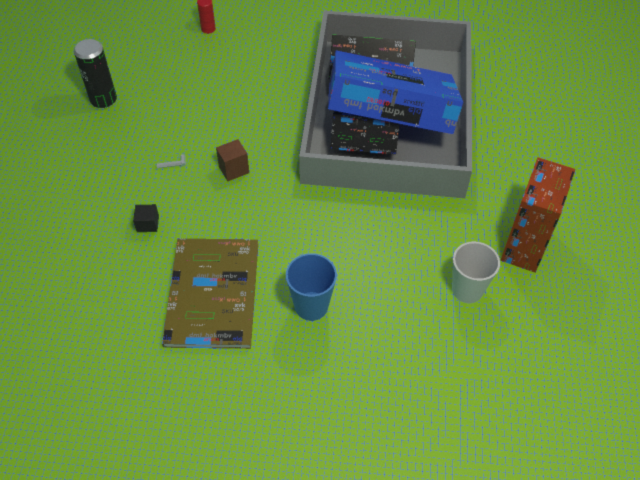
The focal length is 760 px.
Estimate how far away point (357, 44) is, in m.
1.48
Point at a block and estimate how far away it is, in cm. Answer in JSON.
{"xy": [146, 218], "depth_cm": 130.2}
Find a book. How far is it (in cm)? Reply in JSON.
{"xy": [212, 294], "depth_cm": 124.2}
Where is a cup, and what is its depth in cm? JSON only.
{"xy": [473, 266], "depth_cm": 125.3}
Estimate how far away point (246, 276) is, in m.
1.26
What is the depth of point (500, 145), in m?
1.45
